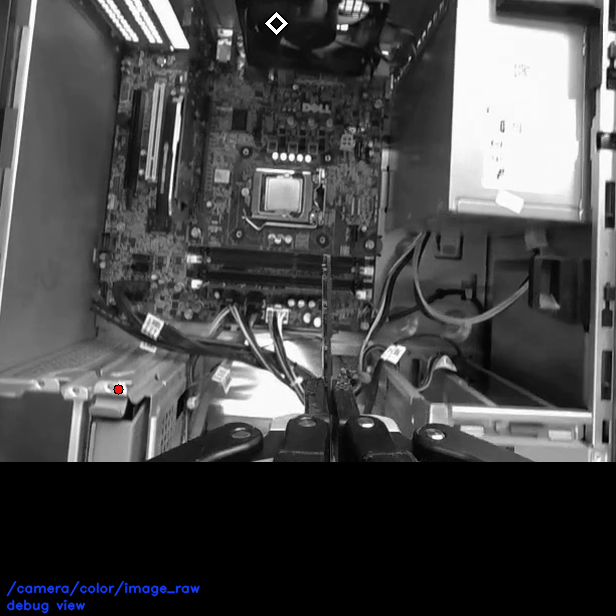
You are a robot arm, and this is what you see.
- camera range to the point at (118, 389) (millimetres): 206
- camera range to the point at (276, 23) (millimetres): 277
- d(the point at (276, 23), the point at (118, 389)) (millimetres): 250
